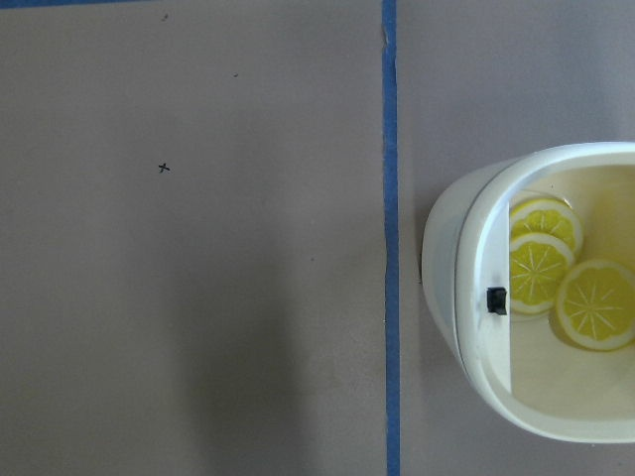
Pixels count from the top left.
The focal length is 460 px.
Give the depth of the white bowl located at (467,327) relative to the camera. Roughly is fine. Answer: 0.20 metres
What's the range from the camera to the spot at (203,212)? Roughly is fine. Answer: 0.34 metres
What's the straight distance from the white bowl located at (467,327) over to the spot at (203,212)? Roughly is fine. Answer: 0.21 metres
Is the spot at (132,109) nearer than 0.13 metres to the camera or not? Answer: no
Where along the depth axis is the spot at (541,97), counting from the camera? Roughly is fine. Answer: 0.32 metres
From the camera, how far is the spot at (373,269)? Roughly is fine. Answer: 0.34 metres
